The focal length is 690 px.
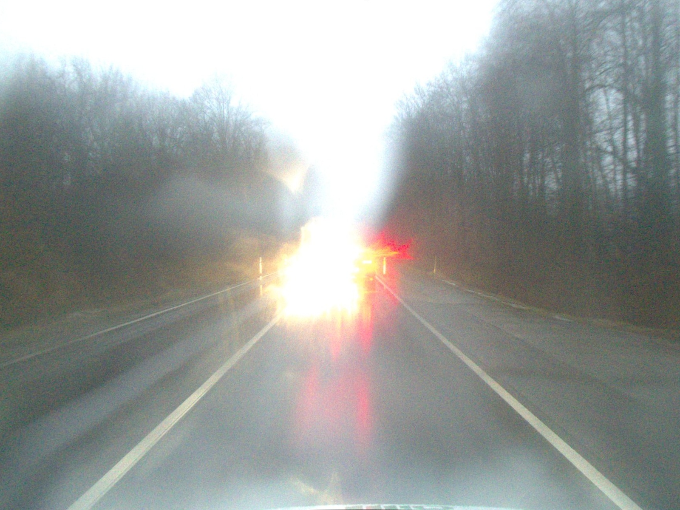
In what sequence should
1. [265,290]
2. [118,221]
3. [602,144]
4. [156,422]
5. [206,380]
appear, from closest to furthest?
[156,422]
[206,380]
[602,144]
[118,221]
[265,290]

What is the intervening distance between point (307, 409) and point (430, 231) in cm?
5589

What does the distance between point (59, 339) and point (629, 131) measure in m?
20.4

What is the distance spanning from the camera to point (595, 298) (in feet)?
77.3

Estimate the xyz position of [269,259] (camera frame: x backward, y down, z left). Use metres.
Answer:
(-46.01, 0.32, 4.69)

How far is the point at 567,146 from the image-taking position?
3180cm

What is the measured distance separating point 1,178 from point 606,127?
22.1 m

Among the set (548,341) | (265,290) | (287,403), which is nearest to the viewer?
(287,403)

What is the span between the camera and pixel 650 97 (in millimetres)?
23422

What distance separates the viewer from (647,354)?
462 inches

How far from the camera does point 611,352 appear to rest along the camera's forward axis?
1153cm

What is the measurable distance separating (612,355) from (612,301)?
38.2 ft

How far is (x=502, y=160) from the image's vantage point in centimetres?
3117

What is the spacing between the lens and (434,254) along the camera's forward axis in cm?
6230

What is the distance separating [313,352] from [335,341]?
1339cm

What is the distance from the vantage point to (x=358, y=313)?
2400 centimetres

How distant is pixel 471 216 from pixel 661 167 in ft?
87.7

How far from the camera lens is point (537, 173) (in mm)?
32377

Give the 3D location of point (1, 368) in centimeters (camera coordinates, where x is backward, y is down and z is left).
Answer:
(-975, 151, 472)

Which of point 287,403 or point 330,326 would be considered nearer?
point 287,403

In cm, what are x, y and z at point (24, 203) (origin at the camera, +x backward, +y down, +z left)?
(-2662, -187, 1202)

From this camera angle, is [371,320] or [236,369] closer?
[236,369]

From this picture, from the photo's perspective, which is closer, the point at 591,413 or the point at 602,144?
the point at 591,413
